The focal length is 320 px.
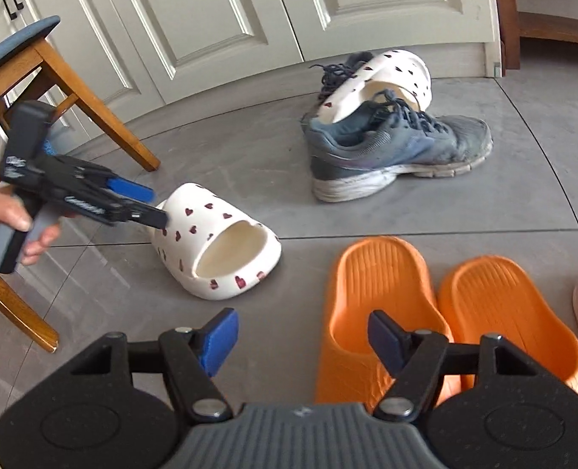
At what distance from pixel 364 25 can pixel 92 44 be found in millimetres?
715

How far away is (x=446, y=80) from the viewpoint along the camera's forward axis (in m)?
0.531

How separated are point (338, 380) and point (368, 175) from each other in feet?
0.805

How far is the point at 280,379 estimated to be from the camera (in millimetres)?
257

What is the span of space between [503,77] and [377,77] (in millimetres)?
346

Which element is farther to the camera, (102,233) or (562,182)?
(102,233)

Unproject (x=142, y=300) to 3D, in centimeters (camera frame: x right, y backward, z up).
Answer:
(-19.6, -38.6, -8.6)

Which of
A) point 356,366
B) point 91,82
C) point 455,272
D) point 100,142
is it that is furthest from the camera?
point 100,142

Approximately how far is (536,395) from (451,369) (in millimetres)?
31

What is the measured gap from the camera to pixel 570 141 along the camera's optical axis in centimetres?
31.1

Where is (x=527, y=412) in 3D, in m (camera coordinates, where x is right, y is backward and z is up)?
(0.049, -0.044, -0.037)

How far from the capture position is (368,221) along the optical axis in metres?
0.346

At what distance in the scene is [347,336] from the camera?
0.233 m

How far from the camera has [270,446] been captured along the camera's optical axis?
0.153 ft

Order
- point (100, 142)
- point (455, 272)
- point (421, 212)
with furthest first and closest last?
point (100, 142) > point (421, 212) > point (455, 272)

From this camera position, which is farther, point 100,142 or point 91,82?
point 100,142

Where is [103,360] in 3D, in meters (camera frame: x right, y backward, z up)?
(-0.054, -0.076, -0.036)

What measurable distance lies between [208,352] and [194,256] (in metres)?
0.238

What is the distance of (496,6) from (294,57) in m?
0.432

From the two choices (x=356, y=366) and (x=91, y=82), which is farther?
(x=91, y=82)

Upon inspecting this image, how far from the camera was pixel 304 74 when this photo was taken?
63.2cm

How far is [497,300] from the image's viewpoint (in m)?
0.206

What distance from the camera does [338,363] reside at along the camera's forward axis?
0.190m
